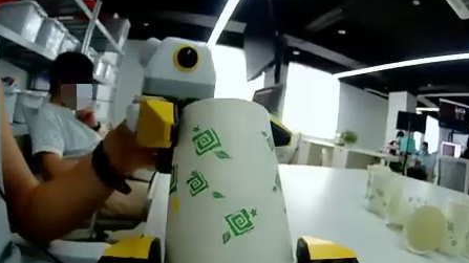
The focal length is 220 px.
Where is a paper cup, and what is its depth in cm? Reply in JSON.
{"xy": [227, 235], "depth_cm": 8.7}
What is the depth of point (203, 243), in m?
0.086
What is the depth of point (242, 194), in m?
0.093
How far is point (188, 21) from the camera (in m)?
3.873
